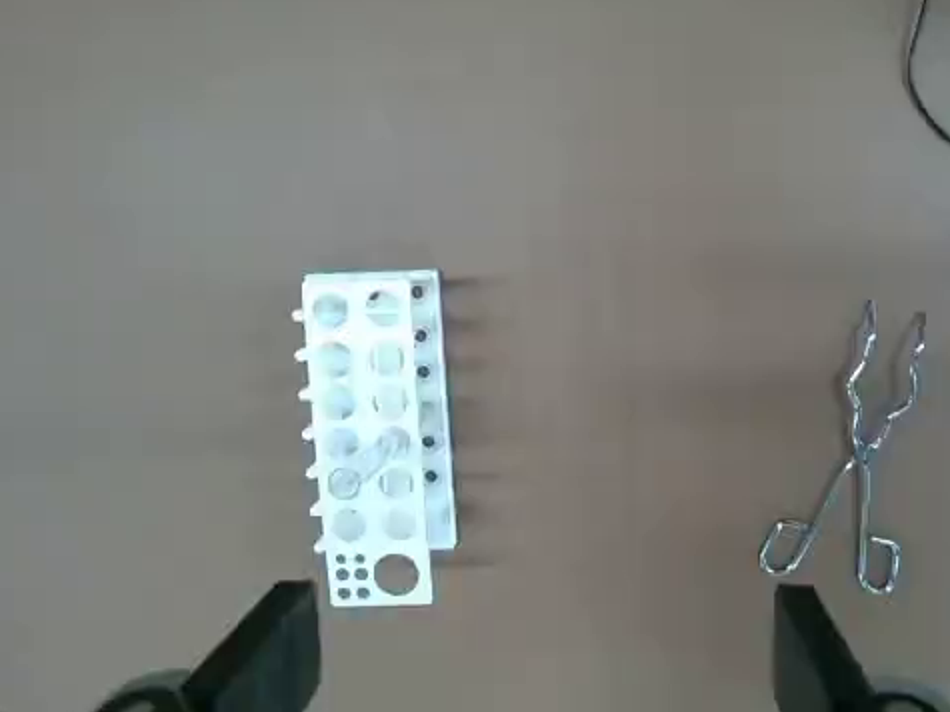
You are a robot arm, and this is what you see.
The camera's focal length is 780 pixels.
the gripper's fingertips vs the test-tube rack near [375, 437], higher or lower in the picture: lower
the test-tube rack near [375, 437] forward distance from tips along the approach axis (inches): 13.6
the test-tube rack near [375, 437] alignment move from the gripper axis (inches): left: 5.5, down: 2.2
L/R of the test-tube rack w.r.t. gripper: left
